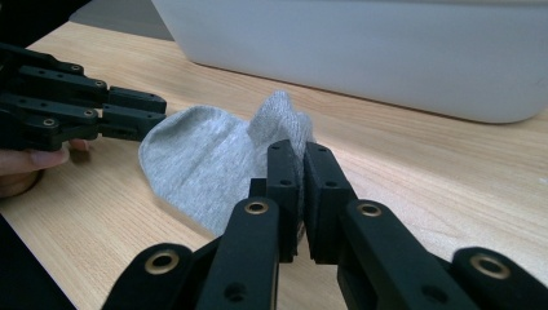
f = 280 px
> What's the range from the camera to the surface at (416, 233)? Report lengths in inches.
It's 5.5 in away.
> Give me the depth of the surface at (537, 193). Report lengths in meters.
Close to 0.138 m.
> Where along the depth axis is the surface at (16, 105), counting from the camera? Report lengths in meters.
It's roughly 0.157 m from the lens.
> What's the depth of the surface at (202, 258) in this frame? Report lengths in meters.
Looks like 0.062 m.
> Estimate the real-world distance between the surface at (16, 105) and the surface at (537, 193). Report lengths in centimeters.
approx 27.9 cm
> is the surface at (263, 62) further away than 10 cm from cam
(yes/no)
yes
